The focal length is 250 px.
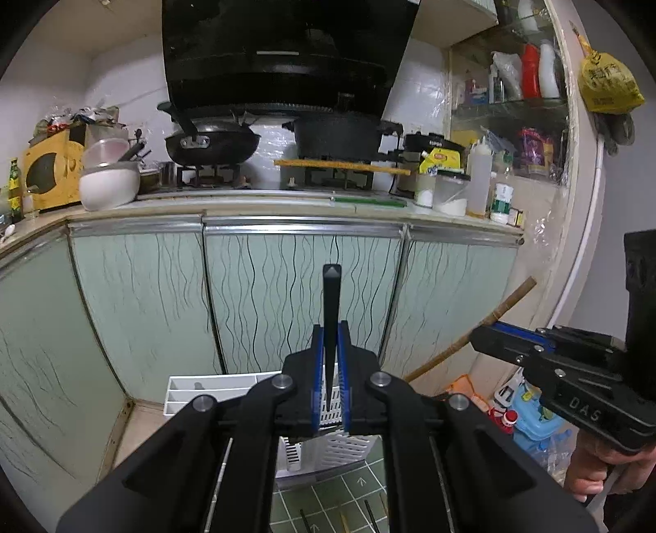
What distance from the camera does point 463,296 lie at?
25.82 inches

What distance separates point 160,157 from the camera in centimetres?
86.5

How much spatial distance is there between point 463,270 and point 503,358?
0.57 m

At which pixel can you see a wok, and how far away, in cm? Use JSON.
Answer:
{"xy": [213, 144], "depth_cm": 58.2}

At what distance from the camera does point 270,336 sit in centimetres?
62.0

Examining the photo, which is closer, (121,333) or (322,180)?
(121,333)

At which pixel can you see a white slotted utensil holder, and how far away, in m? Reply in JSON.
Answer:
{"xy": [213, 390], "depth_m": 0.231}

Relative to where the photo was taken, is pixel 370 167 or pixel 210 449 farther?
pixel 370 167

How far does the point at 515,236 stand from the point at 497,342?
0.70 m

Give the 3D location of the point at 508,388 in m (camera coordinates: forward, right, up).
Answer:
(0.629, 0.620, -0.401)

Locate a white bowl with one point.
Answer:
[109, 185]

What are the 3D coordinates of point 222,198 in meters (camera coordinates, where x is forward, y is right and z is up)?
(0.512, -0.233, 0.163)

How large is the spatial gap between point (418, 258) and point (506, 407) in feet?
2.11

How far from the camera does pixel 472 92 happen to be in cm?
77.7

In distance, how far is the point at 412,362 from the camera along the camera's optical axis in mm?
724

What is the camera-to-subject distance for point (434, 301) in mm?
640

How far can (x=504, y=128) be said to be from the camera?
0.67 meters

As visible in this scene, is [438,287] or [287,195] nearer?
[287,195]

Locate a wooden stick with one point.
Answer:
(451, 350)

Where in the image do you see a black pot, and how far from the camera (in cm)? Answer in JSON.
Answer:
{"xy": [340, 131], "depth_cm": 65.3}

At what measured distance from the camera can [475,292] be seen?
661mm

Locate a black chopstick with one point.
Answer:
(331, 304)

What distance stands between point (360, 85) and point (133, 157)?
2.673 feet
